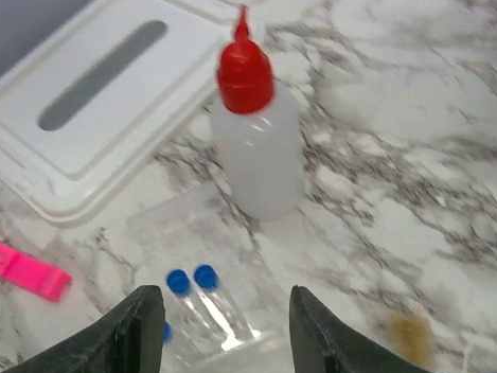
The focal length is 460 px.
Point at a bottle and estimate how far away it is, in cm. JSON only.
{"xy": [256, 140], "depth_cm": 28.8}
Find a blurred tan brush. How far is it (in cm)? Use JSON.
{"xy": [413, 336], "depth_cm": 29.4}
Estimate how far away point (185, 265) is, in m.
0.365
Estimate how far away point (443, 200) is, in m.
0.352
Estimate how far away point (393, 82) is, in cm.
41.4
